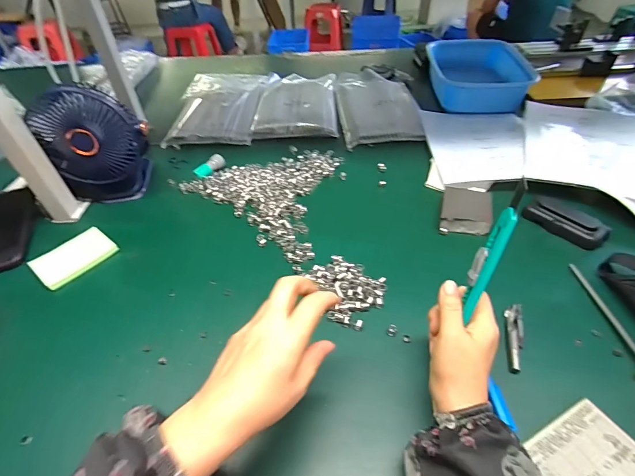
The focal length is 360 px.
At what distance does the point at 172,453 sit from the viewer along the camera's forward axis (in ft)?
0.709

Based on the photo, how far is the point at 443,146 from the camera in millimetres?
711

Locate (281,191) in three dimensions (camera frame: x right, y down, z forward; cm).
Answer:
(-6.1, -7.9, 60.1)

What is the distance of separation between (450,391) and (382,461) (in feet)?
0.426

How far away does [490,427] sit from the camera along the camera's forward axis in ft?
0.871

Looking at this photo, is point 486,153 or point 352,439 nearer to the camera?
point 352,439

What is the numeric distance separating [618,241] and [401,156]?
14.13 inches

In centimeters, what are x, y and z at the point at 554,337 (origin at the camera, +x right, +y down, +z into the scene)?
(28.3, 11.9, 42.4)

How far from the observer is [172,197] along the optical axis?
62.8 centimetres

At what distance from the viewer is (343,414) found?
384mm

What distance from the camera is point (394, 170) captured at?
2.144 ft

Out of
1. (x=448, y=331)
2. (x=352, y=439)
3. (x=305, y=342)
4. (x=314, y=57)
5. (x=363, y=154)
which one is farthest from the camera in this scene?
(x=314, y=57)

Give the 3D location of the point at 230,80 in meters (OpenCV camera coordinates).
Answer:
(-0.233, -0.419, 0.948)

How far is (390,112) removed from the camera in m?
0.784

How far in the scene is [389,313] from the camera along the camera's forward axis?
424 mm

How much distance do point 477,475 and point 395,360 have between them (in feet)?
0.500

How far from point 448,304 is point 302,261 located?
22.2cm

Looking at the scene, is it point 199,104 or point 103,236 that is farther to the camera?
point 199,104

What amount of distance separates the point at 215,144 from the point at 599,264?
68.2 centimetres

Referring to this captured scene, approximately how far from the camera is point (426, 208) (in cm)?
56.5

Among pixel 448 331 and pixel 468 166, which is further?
pixel 468 166

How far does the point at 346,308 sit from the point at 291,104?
58.7 cm

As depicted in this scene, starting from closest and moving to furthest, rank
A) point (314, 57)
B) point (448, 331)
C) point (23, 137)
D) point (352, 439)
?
point (448, 331) < point (352, 439) < point (23, 137) < point (314, 57)
